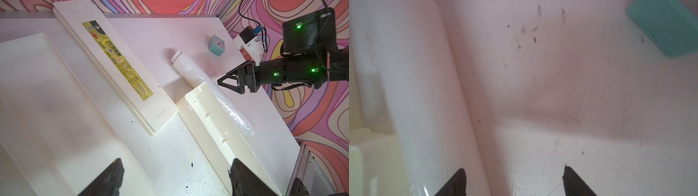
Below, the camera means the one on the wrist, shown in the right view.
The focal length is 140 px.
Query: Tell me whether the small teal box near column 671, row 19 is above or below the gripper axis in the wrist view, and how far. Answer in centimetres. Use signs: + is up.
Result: +8.9
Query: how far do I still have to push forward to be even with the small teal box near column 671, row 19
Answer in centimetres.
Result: 5.7
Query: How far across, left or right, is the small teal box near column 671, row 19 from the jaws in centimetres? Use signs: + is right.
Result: +11.7
